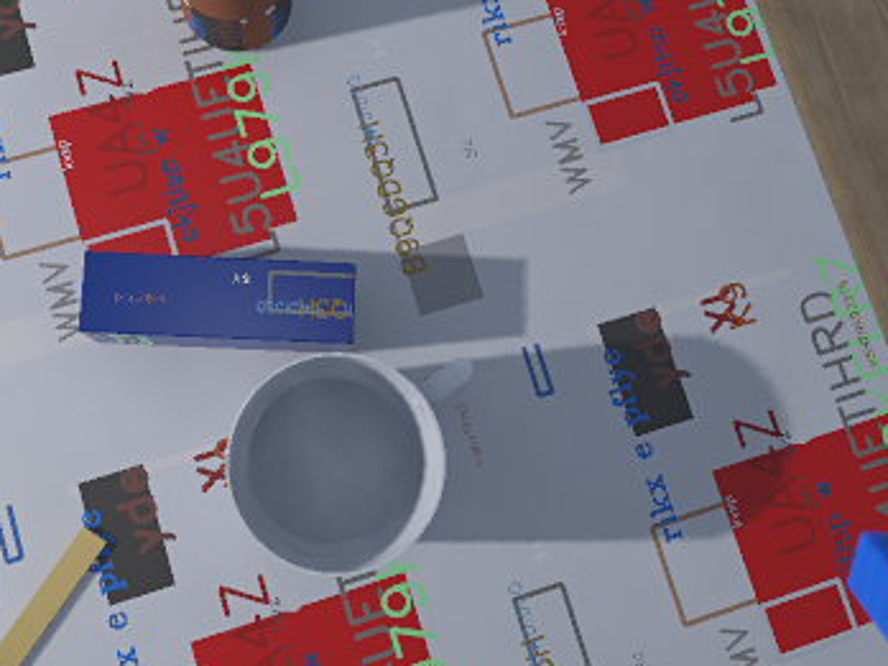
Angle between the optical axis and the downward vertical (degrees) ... 11
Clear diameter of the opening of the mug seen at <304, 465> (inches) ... 3.1
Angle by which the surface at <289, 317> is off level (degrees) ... 0
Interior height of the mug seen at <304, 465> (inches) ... 3.0
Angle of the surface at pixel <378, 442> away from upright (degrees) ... 90
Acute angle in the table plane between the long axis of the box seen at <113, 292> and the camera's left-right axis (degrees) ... 1
